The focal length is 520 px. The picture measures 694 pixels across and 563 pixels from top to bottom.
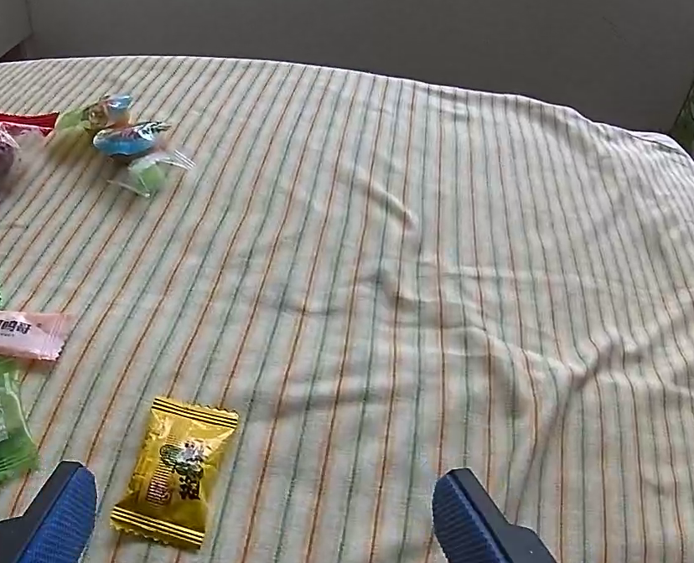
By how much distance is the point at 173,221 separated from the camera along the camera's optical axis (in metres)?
0.22

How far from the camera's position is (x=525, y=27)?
67.6 centimetres

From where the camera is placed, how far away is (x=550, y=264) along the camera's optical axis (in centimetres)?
23.9

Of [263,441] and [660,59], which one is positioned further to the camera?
[660,59]

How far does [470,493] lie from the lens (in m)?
0.10

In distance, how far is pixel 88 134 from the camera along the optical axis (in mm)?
265

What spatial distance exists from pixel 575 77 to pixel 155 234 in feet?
2.44

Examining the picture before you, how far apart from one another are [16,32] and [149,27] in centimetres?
23.5

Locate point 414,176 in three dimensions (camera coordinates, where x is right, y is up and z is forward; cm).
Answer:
(3.6, 5.5, 26.8)

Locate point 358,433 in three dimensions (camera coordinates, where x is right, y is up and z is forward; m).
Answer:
(0.004, -0.049, 0.164)

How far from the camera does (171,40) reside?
72.3 centimetres

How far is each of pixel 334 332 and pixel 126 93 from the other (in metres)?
0.22

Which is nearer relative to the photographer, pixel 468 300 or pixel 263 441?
pixel 263 441

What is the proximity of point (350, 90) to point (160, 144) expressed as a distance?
139mm

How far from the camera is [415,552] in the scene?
0.14 m

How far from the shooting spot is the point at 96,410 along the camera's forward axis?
0.15 meters

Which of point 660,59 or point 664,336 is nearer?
point 664,336

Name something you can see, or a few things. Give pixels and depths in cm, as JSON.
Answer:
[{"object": "yellow candy", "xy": [178, 468], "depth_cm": 13.8}, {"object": "table", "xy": [426, 242], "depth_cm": 23.5}]
